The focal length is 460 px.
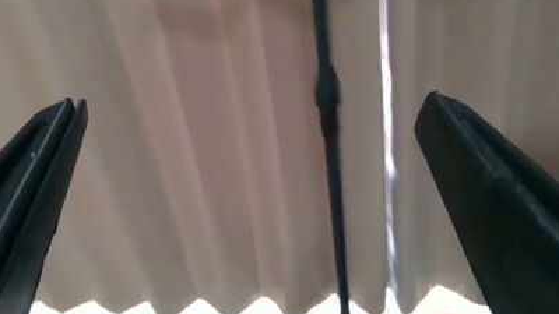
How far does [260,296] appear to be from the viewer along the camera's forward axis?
1.227 metres

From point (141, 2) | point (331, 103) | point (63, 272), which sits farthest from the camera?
point (63, 272)

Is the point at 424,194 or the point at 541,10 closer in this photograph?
the point at 541,10

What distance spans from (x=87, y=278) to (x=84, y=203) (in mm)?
266

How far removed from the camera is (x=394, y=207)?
3.345 feet

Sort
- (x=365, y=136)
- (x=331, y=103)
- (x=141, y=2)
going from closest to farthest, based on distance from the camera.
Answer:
(x=331, y=103) < (x=141, y=2) < (x=365, y=136)

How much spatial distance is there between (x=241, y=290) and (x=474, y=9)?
0.839 meters

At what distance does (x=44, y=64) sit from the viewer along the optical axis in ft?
2.606

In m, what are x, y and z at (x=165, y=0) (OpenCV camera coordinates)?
(-0.193, -0.267, 0.744)

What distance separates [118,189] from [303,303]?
0.566 metres

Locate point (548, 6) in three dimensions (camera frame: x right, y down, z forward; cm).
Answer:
(43.8, -24.9, 79.3)

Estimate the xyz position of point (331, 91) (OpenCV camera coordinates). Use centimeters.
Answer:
(6.4, -8.4, 58.1)

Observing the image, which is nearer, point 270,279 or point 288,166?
point 288,166

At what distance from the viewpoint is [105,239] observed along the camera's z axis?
42.02 inches

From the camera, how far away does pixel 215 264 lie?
1135mm

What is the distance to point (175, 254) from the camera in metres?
1.118

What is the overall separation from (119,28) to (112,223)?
47.9 cm

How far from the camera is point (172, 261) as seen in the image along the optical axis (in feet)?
3.717

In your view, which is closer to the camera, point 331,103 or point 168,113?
point 331,103

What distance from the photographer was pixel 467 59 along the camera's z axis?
0.839 m

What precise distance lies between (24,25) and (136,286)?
72.0 cm

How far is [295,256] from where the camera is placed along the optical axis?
110.9 cm

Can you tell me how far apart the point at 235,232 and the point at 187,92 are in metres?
0.380
